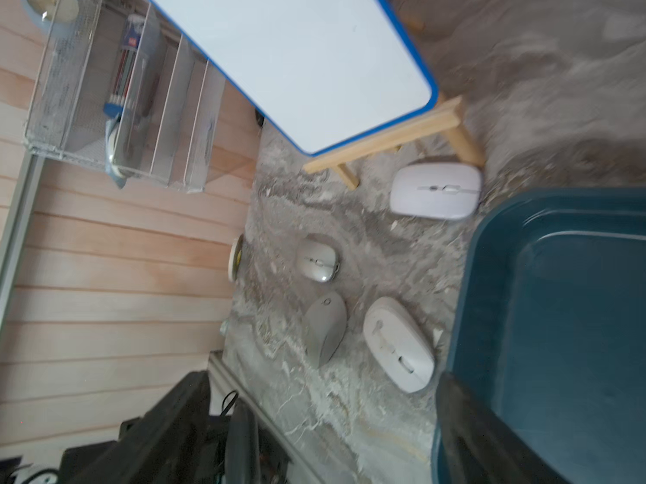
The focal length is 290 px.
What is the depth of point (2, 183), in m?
0.55
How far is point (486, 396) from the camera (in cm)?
25.5
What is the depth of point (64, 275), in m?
0.61
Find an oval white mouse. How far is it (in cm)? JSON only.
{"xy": [400, 344], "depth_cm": 31.5}
